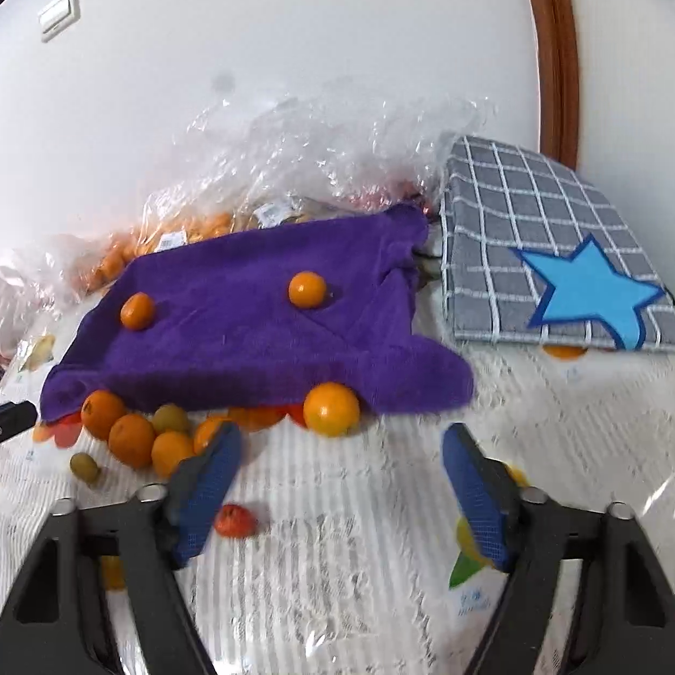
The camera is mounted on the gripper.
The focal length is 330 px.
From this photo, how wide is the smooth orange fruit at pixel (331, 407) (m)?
0.035 metres
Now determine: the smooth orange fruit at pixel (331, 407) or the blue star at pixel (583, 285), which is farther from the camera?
the blue star
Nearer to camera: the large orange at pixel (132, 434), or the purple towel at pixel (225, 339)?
the large orange
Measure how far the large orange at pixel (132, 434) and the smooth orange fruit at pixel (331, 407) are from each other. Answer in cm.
14.2 centimetres
